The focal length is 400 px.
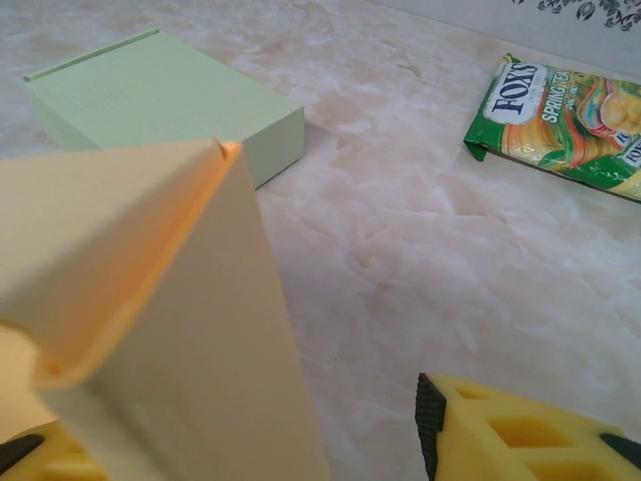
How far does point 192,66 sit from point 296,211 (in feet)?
0.407

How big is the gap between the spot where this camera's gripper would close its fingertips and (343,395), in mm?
90

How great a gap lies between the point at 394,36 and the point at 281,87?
148 millimetres

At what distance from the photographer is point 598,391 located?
0.182 meters

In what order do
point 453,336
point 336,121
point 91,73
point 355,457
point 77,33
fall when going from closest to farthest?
point 355,457, point 453,336, point 91,73, point 336,121, point 77,33

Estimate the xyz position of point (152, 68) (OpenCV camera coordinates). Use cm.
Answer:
(-11.2, -11.8, 26.1)

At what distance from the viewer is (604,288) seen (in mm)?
218

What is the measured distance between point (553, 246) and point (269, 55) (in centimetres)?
28.4

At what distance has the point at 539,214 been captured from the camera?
25.0 cm

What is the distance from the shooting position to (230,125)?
22.7 centimetres

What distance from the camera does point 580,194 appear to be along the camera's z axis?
0.865 ft

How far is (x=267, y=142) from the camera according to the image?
0.770ft

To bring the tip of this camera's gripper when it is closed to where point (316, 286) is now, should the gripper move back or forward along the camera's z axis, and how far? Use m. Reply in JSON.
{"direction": "forward", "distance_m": 0.118}

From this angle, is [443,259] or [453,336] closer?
[453,336]

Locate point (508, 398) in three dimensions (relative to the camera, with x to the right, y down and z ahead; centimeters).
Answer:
(3.6, 3.0, 7.6)

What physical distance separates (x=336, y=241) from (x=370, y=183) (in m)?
0.054

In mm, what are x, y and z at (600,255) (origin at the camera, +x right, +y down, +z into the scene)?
(167, 6, 233)

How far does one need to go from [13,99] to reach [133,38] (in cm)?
10.9

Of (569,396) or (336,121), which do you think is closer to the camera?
(569,396)

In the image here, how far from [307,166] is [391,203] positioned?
0.205ft

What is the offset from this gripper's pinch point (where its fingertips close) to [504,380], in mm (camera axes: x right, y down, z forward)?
(86, 28, 90)

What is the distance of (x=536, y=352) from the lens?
7.60 inches

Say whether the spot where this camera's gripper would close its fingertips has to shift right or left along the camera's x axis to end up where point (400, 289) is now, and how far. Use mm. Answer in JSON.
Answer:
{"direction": "right", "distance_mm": 42}

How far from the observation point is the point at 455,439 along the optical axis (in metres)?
0.069

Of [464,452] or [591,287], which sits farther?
[591,287]

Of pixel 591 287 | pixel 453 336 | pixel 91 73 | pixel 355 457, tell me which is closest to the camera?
pixel 355 457

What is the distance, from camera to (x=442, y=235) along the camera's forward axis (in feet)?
0.775
